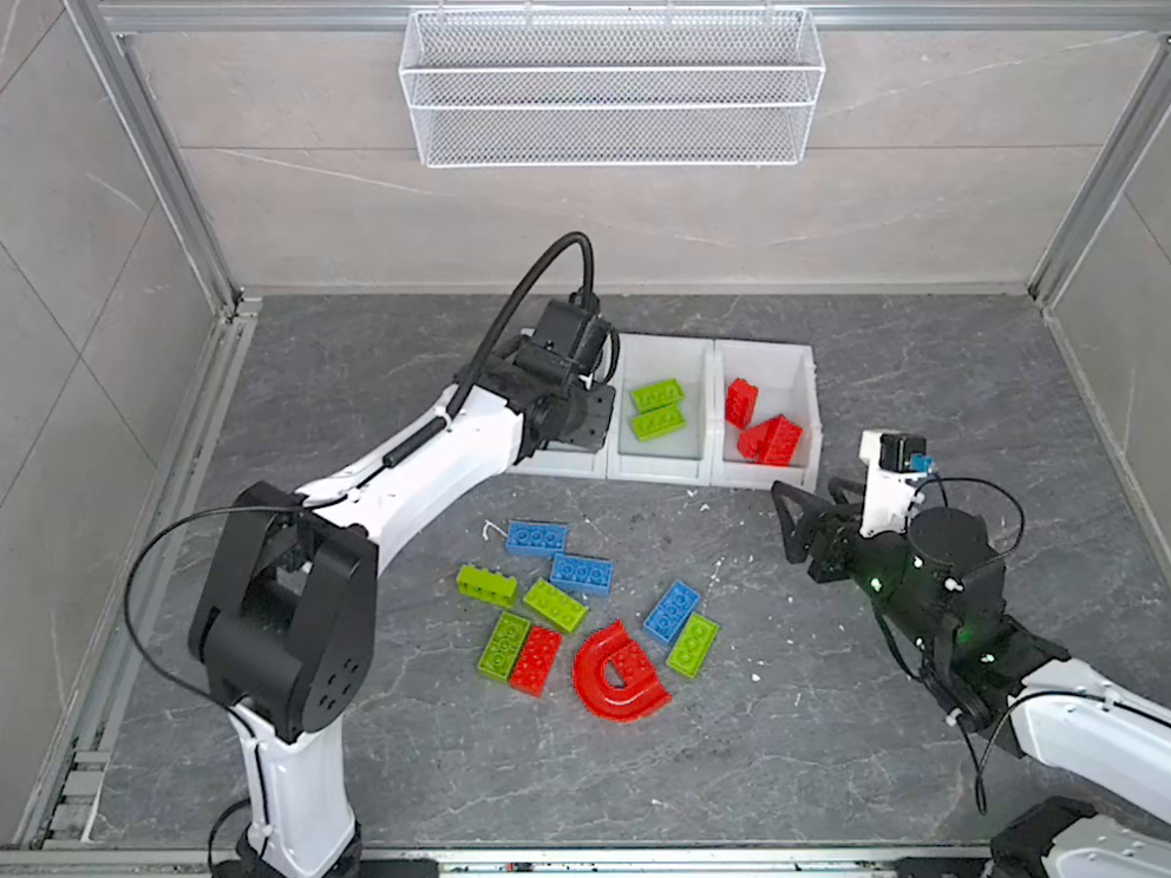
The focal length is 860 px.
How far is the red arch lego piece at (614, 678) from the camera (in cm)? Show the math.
Edges: (587, 638), (641, 719)
True span ≈ 9.4 cm
Apparent span = √((641 − 587)² + (719 − 638)²) = 97 px
Distance from the camera = focal length × true span / apparent span = 860 × 9.4 / 97 = 83.3 cm
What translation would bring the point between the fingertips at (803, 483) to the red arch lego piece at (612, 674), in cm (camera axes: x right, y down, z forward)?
-18.7, 20.1, 3.7
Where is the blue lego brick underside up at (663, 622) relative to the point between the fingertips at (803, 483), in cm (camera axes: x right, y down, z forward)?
-13.2, 15.5, 6.1
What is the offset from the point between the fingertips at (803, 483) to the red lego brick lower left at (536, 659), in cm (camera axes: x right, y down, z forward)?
-26.4, 18.3, 3.1
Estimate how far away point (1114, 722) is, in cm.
54.7
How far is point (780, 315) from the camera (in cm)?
121.0
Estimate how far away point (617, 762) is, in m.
0.830
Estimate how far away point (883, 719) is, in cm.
86.1
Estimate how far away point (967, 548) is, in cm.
63.9
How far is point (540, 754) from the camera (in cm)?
83.8
